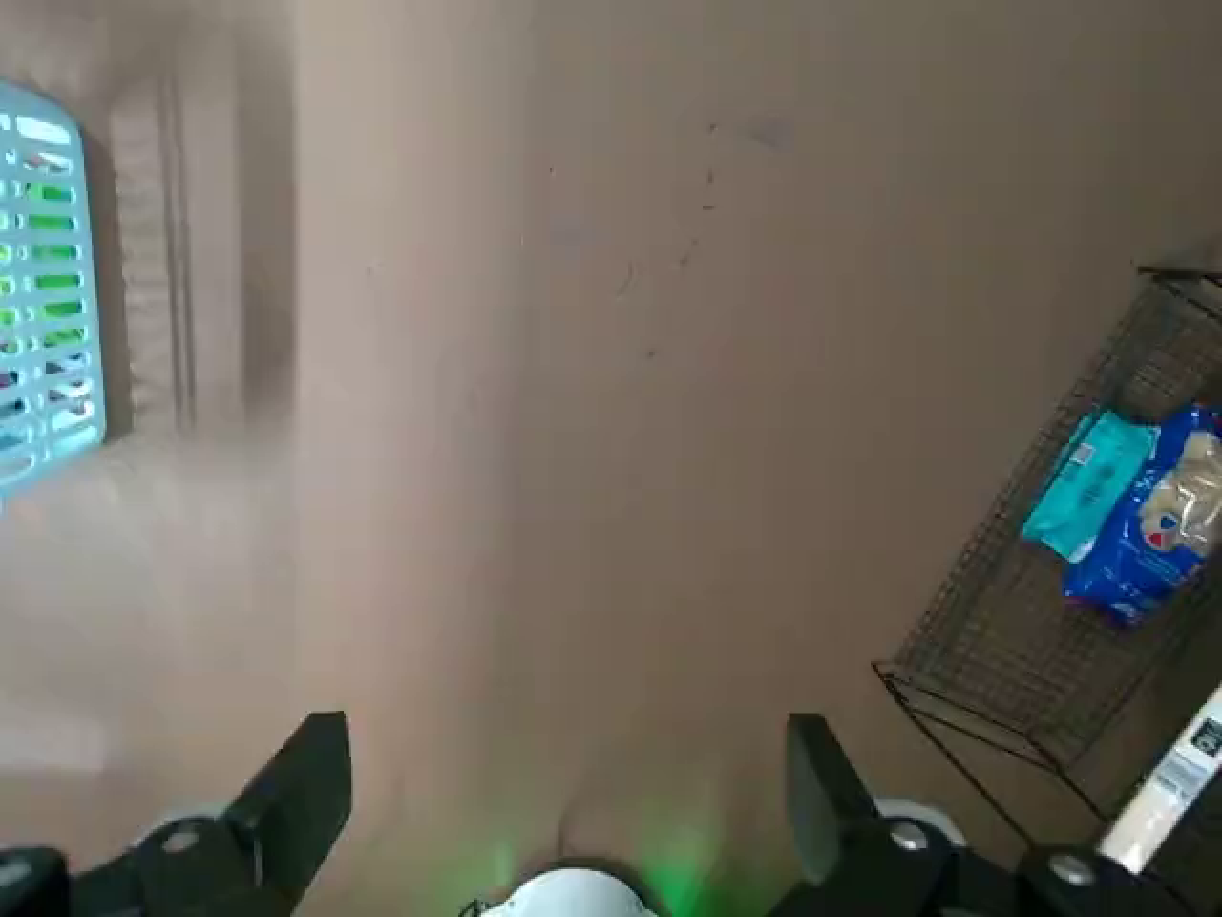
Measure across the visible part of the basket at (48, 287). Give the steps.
True size ≈ 24.6 cm
Edge pixels: (57, 102), (57, 463)
Size in the image = 463 − 102 = 361 px
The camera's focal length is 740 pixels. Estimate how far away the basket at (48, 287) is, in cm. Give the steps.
Depth = focal length × true size ÷ size in the image = 740 × 24.6 ÷ 361 = 50.4 cm
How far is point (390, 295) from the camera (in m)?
0.56
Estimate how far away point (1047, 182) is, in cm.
55.8
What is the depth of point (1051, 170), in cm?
55.5
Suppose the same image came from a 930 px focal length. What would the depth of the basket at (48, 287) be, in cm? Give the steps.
Depth = focal length × true size ÷ size in the image = 930 × 24.6 ÷ 361 = 63.4 cm
